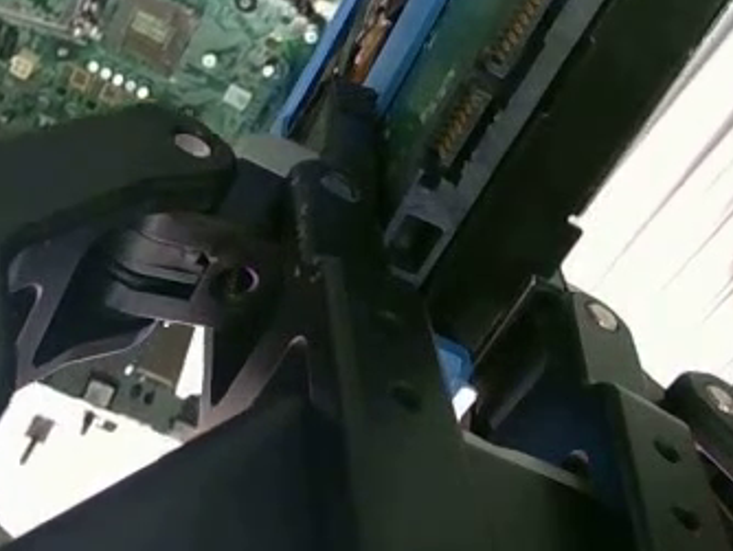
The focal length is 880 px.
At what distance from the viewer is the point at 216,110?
19.07 inches

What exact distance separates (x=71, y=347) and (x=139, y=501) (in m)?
0.038

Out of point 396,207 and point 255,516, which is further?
point 396,207

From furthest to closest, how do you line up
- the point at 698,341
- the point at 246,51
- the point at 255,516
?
the point at 698,341 → the point at 246,51 → the point at 255,516

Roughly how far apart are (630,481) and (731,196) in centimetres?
48.7

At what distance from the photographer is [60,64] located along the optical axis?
0.470 metres

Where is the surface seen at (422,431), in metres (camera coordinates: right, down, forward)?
(0.005, 0.014, 0.078)

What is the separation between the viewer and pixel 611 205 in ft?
1.754

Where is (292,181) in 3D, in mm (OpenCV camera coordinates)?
(-10, -12, 114)

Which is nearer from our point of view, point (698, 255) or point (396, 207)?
point (396, 207)

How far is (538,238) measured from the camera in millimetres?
123

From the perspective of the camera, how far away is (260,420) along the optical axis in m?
0.081

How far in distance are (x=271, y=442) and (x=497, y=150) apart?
5.5 cm

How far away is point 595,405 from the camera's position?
4.06 inches

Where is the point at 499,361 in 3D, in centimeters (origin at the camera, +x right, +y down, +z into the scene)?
(1.9, 1.2, 12.9)

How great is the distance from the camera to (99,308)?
10.4 cm

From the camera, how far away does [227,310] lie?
0.112 metres

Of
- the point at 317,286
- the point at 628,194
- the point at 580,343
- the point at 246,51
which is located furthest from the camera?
the point at 628,194

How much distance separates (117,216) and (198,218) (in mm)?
17

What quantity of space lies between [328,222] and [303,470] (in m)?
0.037

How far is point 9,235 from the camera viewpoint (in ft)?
0.264

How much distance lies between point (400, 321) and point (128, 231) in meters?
0.035

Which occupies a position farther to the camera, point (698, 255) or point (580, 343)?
point (698, 255)
